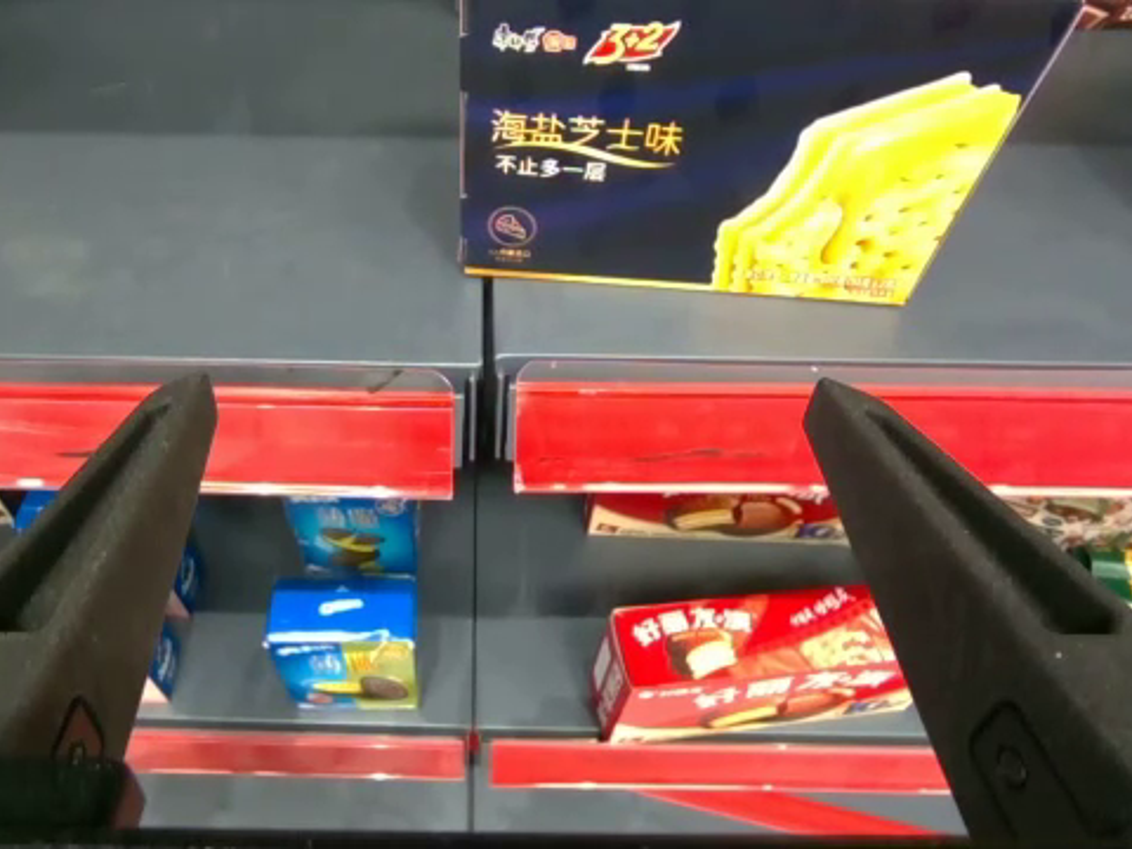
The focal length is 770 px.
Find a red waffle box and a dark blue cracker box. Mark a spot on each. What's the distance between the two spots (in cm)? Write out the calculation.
Red waffle box: pixel (718, 663), depth ≈ 50.4 cm
Dark blue cracker box: pixel (340, 626), depth ≈ 50.2 cm
Difference across the image ≈ 24.8 cm
Depth difference = 50.4 - 50.2 = 0.2 cm
Distance = √(difference across the image² + depth difference²) = √(24.8² + 0.2²) = 24.8 cm
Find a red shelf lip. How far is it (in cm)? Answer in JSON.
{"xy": [357, 439], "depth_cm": 26.3}
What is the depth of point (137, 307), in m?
0.28
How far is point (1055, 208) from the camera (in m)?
0.30
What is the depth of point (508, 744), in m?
0.58
